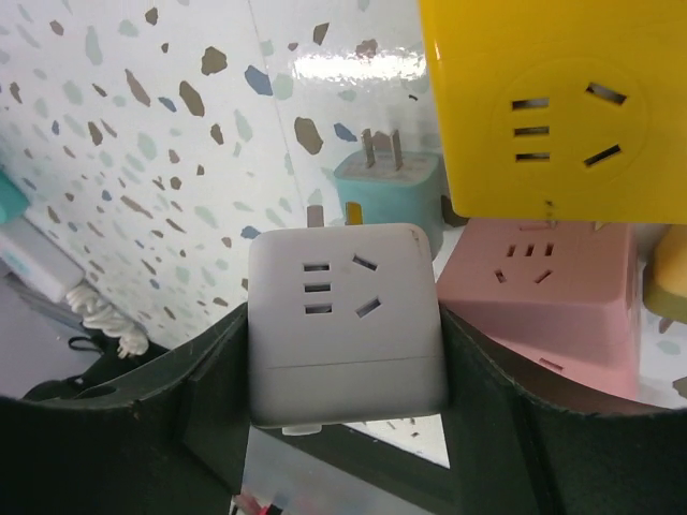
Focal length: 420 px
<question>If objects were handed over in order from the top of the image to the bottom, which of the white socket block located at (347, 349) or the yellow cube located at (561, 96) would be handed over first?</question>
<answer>The yellow cube</answer>
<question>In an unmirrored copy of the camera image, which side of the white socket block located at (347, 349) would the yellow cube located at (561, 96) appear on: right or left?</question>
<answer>Right</answer>
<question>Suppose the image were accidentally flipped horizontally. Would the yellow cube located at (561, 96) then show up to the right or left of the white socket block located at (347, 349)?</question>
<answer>Left</answer>
